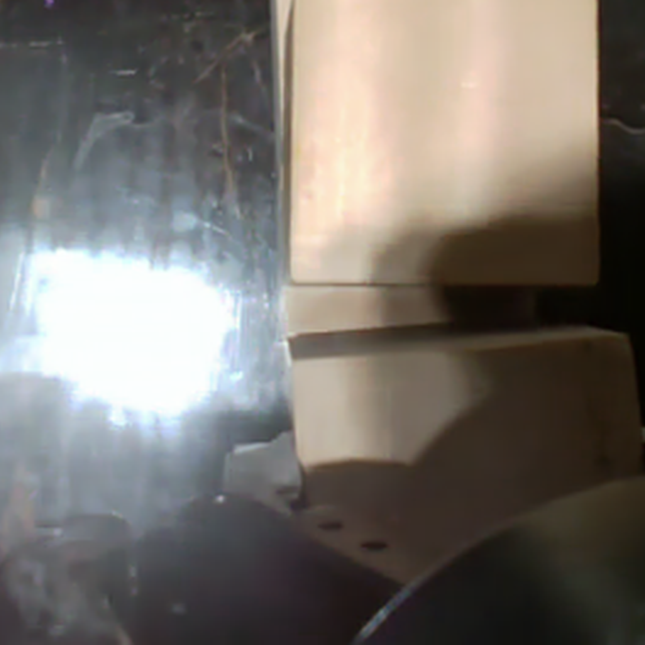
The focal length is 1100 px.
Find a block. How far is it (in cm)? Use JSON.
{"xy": [440, 59], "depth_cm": 21.3}
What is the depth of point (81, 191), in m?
0.33
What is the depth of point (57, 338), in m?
0.32
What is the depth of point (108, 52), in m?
0.33
